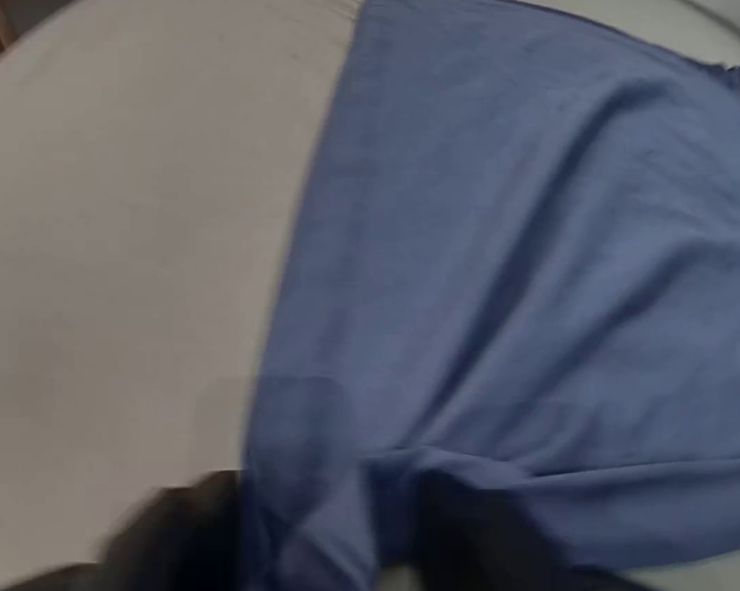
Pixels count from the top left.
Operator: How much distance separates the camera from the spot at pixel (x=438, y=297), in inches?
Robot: 6.8 in
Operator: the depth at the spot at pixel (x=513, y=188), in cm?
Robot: 20.9 cm
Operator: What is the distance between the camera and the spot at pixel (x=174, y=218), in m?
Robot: 0.165 m
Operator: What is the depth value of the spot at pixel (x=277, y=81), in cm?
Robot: 23.1 cm
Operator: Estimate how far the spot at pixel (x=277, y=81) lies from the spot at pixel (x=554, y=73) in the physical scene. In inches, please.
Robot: 8.1 in
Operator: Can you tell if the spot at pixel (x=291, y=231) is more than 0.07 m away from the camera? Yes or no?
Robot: yes
